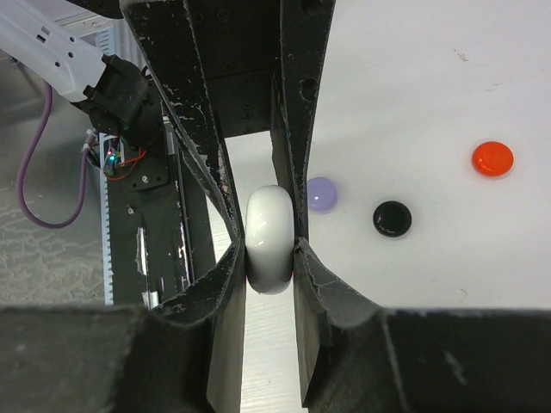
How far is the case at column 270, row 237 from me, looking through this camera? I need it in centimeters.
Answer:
13.0
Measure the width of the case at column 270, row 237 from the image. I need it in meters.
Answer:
0.019
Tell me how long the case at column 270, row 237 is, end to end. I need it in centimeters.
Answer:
4.4
